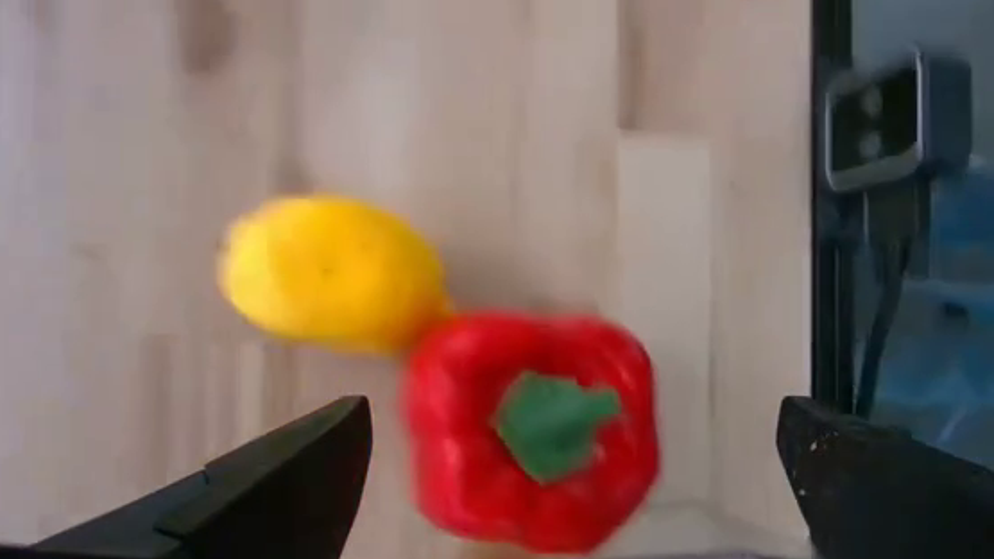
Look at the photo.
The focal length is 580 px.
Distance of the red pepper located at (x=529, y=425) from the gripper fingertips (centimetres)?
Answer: 4.4
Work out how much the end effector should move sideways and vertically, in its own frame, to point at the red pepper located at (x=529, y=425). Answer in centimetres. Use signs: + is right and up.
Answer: (-1.0, -2.1)
